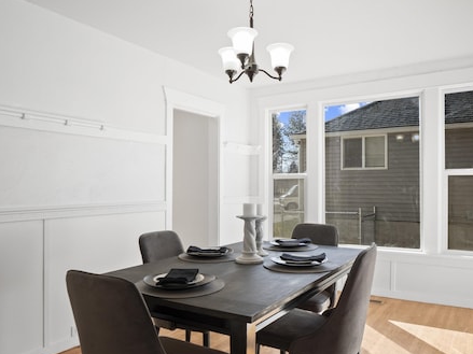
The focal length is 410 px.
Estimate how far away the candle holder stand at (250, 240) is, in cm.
248.6
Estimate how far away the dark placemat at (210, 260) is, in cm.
258.4
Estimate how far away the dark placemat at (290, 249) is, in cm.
289.6
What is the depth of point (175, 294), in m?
1.797
